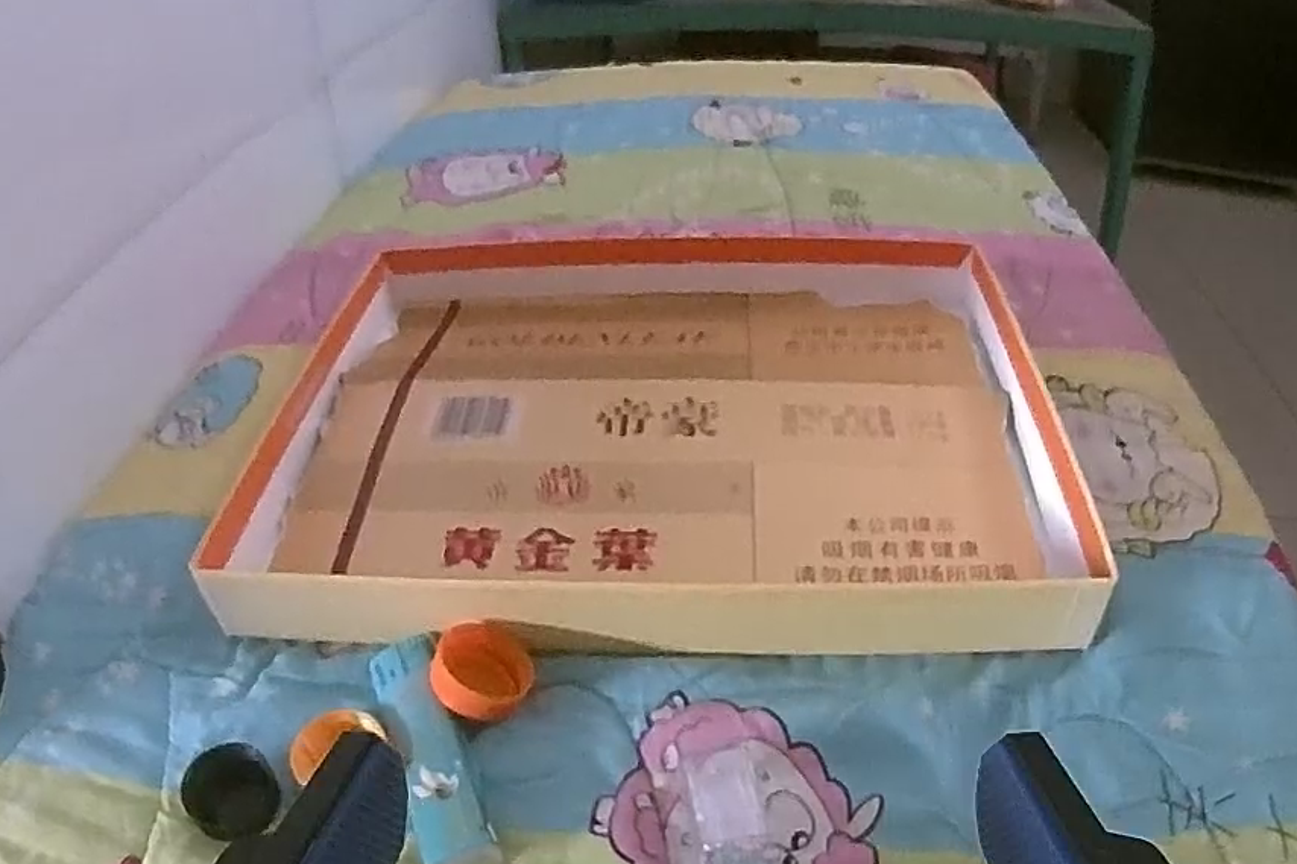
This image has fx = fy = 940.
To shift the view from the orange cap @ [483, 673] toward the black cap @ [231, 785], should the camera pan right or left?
Left.

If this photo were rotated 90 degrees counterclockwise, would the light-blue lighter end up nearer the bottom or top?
Bottom.

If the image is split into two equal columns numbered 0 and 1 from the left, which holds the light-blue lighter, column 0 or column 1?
Column 0.

